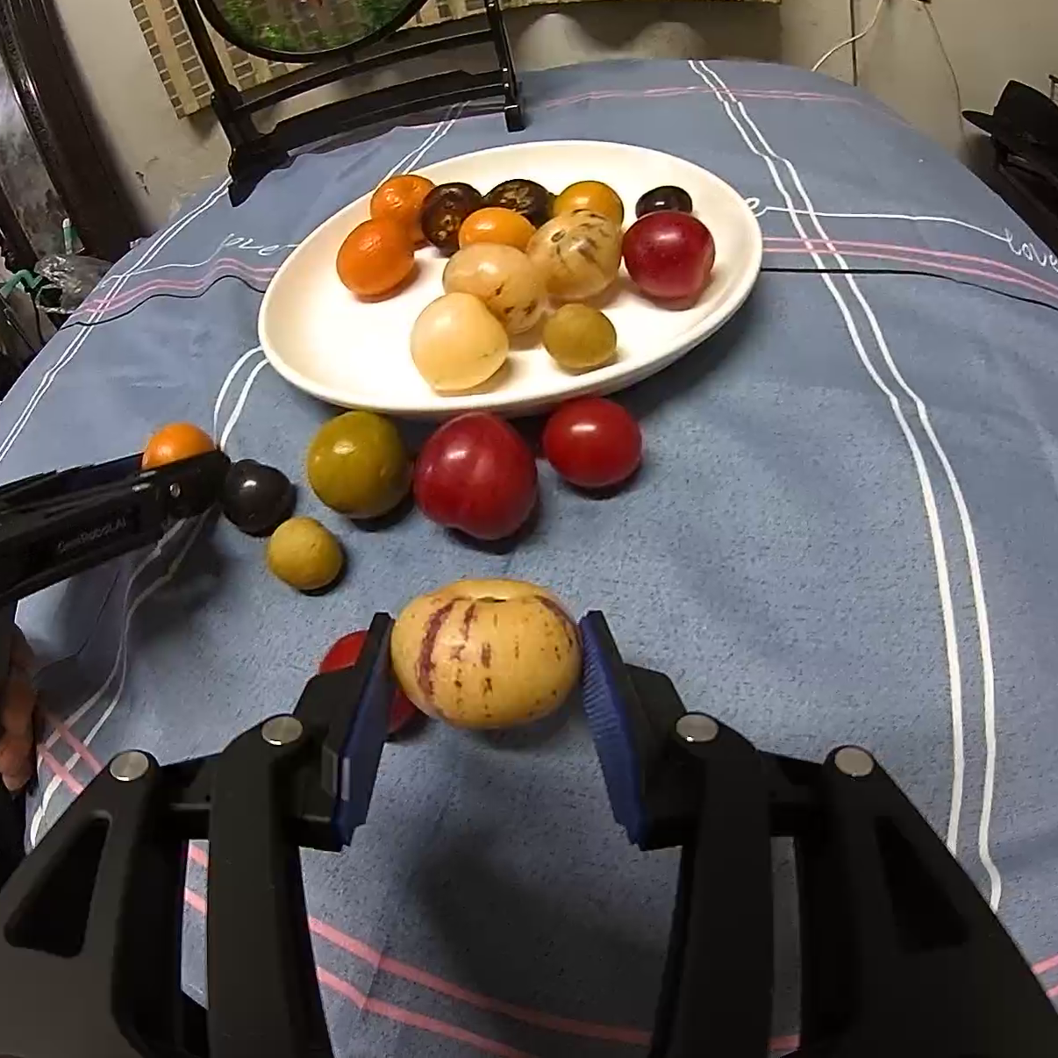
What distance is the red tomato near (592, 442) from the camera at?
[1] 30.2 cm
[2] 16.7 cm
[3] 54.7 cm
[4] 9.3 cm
2
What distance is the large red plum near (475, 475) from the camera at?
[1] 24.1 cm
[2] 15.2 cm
2
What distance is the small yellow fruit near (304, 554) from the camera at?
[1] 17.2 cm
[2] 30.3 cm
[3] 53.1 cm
1
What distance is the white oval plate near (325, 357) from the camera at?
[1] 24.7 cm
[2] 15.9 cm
1
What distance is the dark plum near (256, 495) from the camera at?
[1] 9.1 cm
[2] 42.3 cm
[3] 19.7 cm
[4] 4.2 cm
3
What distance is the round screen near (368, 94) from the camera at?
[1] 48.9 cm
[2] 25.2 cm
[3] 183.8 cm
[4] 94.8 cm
1
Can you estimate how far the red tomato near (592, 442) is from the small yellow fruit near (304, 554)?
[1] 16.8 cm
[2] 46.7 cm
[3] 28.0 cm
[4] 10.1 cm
4
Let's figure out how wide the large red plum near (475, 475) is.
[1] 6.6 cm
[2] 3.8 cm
2
